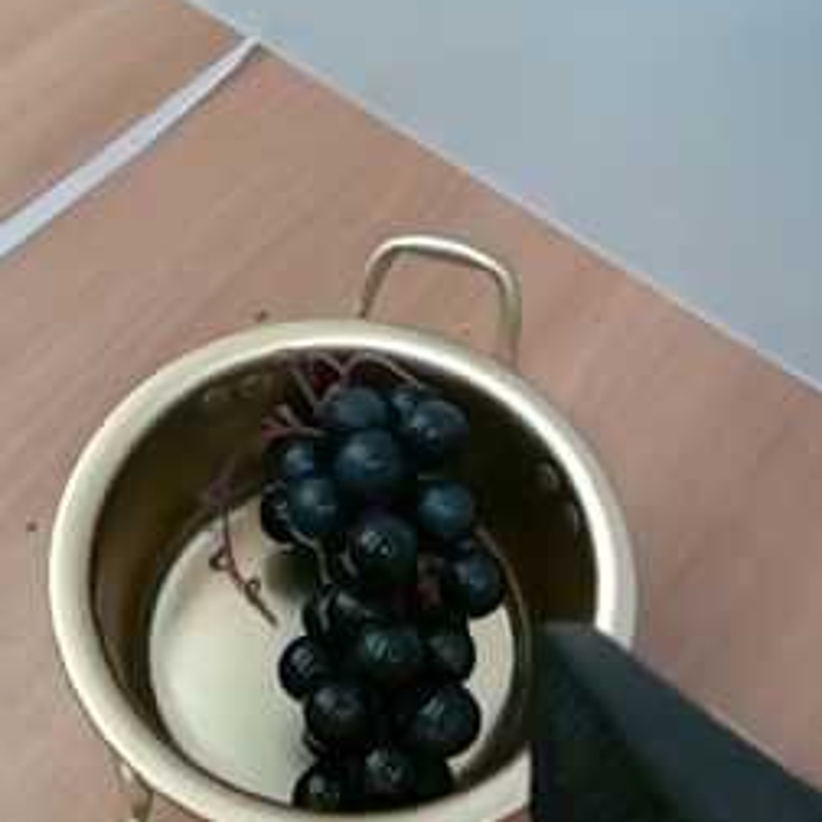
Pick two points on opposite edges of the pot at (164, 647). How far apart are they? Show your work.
Actual size ≈ 16.4 cm
Edges: (85, 707), (595, 457)
Apparent size = sqrt((595 - 85)^2 + (707 - 457)^2) = 568 px
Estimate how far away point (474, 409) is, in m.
0.396
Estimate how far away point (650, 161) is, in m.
0.471
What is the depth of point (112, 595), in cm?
38.0
